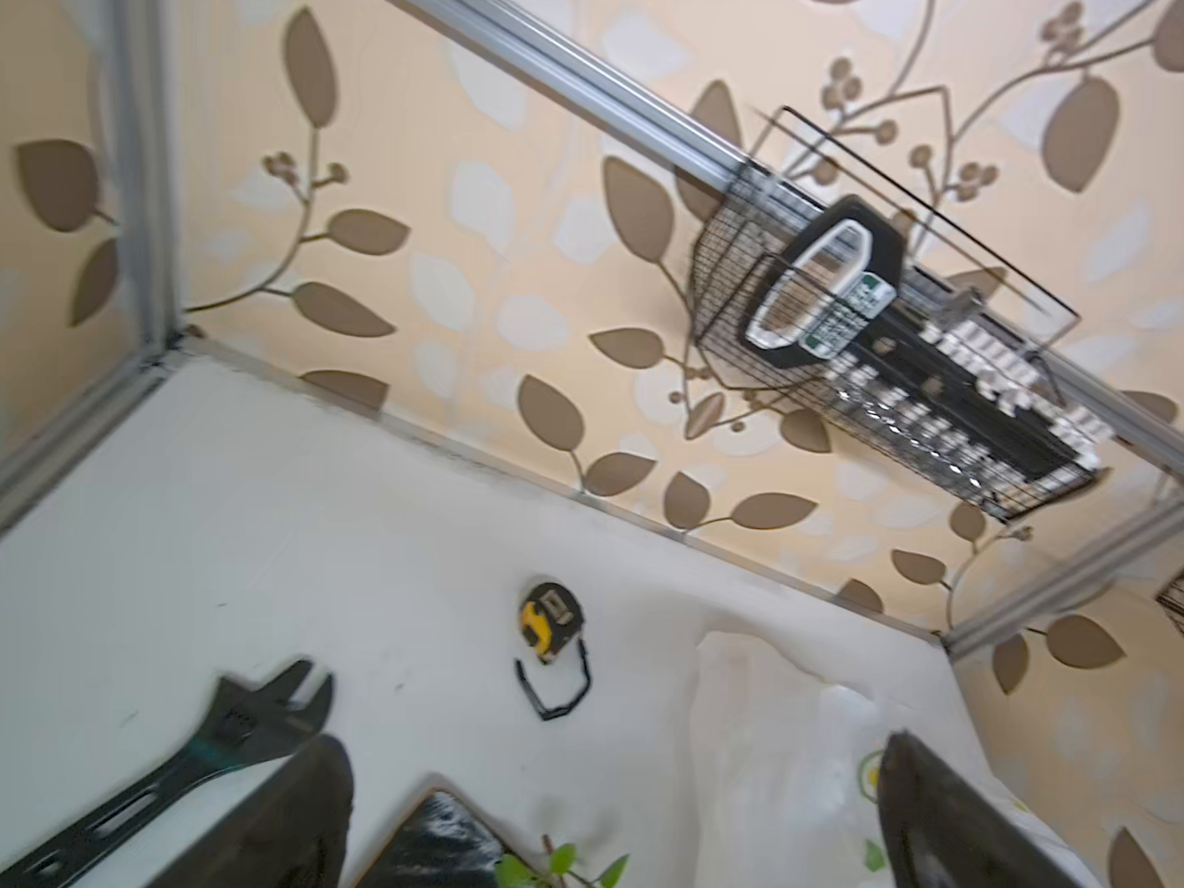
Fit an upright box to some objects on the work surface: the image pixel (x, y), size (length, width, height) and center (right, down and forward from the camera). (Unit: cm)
1. yellow tape measure: [551, 616]; [11.1, 6.3, 3.6]; [-4.1, 19.2, 56.5] cm

